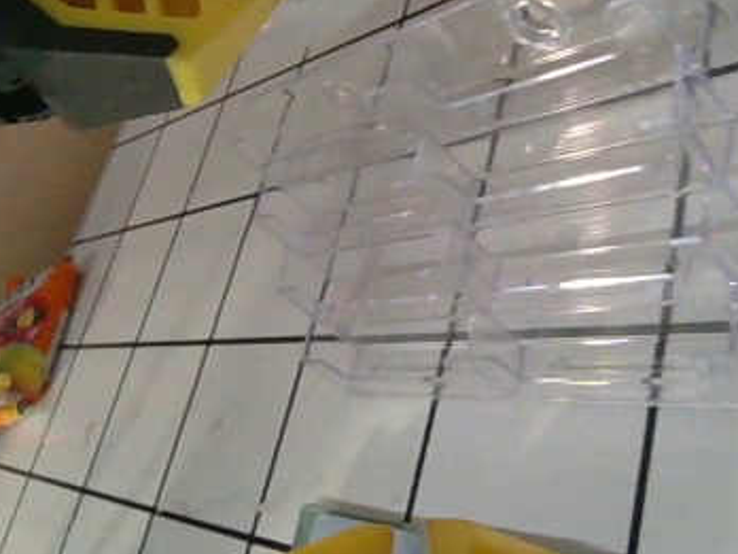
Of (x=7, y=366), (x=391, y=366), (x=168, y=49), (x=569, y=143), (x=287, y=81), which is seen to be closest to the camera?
(x=168, y=49)

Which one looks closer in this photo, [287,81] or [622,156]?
[622,156]

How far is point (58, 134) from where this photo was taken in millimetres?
836

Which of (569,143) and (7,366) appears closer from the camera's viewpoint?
(569,143)

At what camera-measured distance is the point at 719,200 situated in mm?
282

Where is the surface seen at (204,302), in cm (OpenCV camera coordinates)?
(-10.3, 1.6, 53.0)

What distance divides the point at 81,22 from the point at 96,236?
0.57 metres

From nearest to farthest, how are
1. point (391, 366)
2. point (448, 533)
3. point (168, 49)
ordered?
point (448, 533) → point (168, 49) → point (391, 366)

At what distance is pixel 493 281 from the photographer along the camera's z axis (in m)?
0.35

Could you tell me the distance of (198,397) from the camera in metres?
0.49

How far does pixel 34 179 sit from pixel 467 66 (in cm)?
54.4

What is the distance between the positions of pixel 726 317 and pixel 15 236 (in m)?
0.70

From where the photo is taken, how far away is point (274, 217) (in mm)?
504

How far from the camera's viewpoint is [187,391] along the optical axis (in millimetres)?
501

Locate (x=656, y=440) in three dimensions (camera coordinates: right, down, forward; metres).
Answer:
(0.091, 0.052, 0.265)

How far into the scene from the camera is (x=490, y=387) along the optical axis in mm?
326

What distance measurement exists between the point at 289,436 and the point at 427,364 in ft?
0.30

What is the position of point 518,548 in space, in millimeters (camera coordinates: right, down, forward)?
(14, 26, 81)

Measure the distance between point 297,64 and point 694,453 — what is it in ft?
1.32

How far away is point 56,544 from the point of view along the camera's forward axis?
0.55 metres

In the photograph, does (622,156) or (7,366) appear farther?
(7,366)

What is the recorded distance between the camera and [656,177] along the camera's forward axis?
0.30 metres

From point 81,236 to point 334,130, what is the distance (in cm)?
36.4
